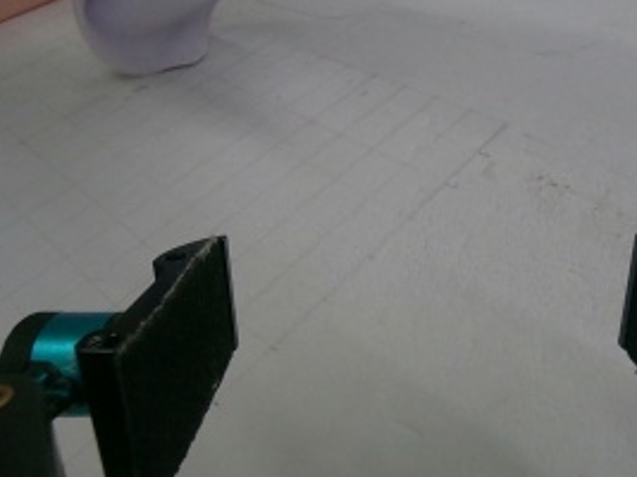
1. Depth of the surface at (509, 471) from the viewer?
a. 1.7 cm
b. 13.0 cm
c. 3.4 cm
d. 6.6 cm
b
2. How far is the surface at (134, 411) from the surface at (184, 435)?
1.6 cm
3. Identify whichever of the surface at (203, 406) and the surface at (614, 151) lies farther from the camera.
a. the surface at (614, 151)
b. the surface at (203, 406)
a
4. does the surface at (29, 84) sit further than 20 cm away from the lens
a. No
b. Yes
b
5. is the surface at (184, 435) more distant from the lens than the surface at (234, 196)
a. Yes
b. No
b
6. What's the distance from my viewpoint to the surface at (134, 411)?
a. 43.9 cm
b. 23.7 cm
c. 6.9 cm
d. 12.8 cm
c
